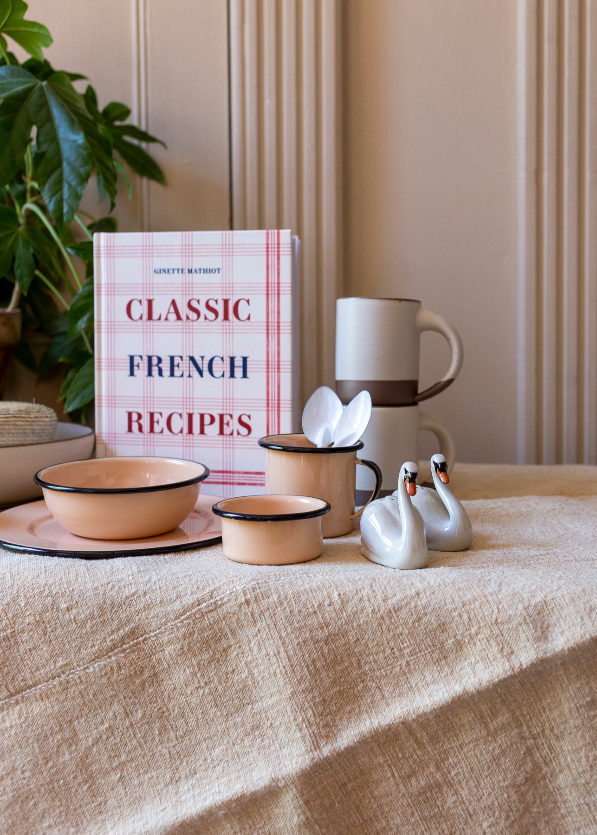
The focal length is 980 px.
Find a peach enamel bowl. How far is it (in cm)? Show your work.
Position in the image: (121, 495)
Edges: (44, 498), (198, 492)
Size in pixels = √((198 - 44)² + (498 - 492)²) = 154 px
Real size ≈ 12.6 cm
Distance = focal length · real size / size in pixels = 980 · 12.6 / 154 = 80.2 cm
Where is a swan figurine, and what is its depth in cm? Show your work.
Position in the image: (395, 527)
Edges: (391, 568), (404, 463)
Size in pixels = √((404 - 391)² + (568 - 463)²) = 106 px
Real size ≈ 8.3 cm
Distance = focal length · real size / size in pixels = 980 · 8.3 / 106 = 76.7 cm
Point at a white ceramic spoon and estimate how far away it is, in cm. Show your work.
Position in the image: (321, 416)
Edges: (316, 446), (327, 386)
Size in pixels = √((327 - 316)² + (446 - 386)²) = 61 px
Real size ≈ 5.7 cm
Distance = focal length · real size / size in pixels = 980 · 5.7 / 61 = 91.6 cm
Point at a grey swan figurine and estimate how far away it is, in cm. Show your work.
Position in the image: (442, 512)
Edges: (431, 456), (452, 550)
Size in pixels = √((452 - 431)² + (550 - 456)²) = 96 px
Real size ≈ 8.1 cm
Distance = focal length · real size / size in pixels = 980 · 8.1 / 96 = 82.7 cm
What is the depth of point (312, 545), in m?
0.771
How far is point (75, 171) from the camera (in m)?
1.107
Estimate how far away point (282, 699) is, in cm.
68.3
